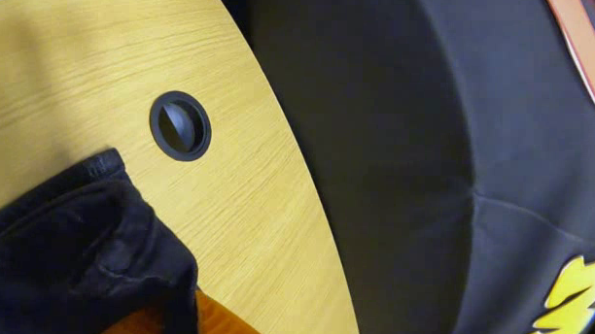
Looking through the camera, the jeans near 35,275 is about 10.0 cm away.
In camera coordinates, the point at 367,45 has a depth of 26.5 cm.
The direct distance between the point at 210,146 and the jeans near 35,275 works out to 17.4 cm.
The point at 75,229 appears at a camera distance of 12.2 cm.
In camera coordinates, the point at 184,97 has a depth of 22.6 cm.
